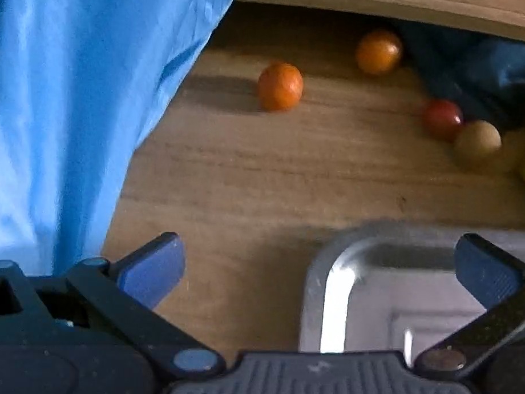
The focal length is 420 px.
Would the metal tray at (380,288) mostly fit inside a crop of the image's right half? Yes
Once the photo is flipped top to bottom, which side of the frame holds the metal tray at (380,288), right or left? Right
